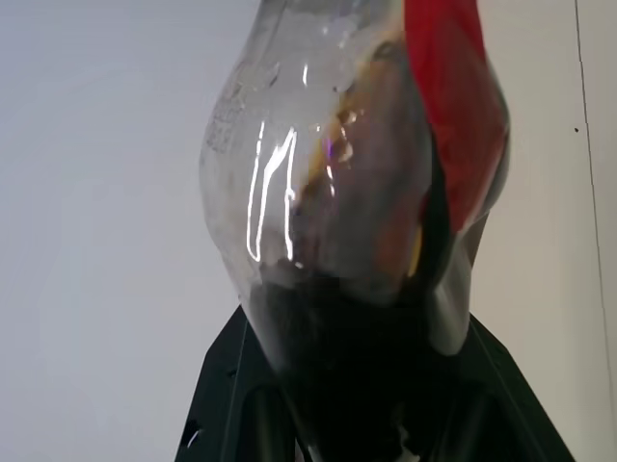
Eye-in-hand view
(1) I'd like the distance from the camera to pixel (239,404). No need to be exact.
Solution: 6 centimetres
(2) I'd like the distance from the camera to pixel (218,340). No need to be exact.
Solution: 7 centimetres
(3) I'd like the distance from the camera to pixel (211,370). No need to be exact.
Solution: 7 centimetres
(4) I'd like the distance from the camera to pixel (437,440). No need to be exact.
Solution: 7 centimetres
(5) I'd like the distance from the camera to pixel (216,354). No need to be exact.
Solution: 7 centimetres
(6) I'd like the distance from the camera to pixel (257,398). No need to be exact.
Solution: 6 centimetres
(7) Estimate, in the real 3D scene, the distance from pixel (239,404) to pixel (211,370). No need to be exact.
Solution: 1 centimetre
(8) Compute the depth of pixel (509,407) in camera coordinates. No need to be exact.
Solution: 6 centimetres
